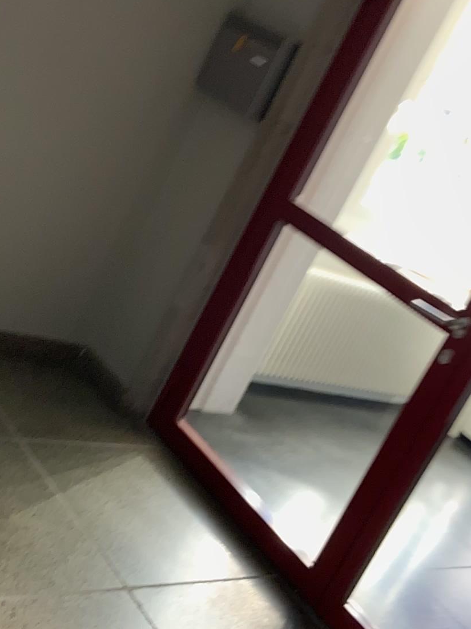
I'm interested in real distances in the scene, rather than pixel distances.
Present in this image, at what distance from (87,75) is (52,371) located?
3.97 ft

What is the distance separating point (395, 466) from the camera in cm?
292

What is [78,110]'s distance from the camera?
11.2 ft

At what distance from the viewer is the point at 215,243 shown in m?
3.56

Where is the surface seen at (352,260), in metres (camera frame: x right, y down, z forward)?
(0.38, -0.18, 2.98)

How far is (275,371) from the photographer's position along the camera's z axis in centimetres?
466

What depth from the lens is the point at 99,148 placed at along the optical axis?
358 cm

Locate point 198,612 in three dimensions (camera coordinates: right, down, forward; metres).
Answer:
(-0.11, 0.88, 2.73)

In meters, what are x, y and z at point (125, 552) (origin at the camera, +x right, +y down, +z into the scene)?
(-0.34, 0.73, 2.83)

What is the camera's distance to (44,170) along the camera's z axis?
3.47m

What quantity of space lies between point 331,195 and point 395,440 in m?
1.50

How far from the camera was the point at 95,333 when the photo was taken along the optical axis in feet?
13.1

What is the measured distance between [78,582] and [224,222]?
4.99 feet

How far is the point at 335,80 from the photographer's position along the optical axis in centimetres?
333

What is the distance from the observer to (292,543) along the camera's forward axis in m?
3.87

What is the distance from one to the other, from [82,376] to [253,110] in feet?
4.34
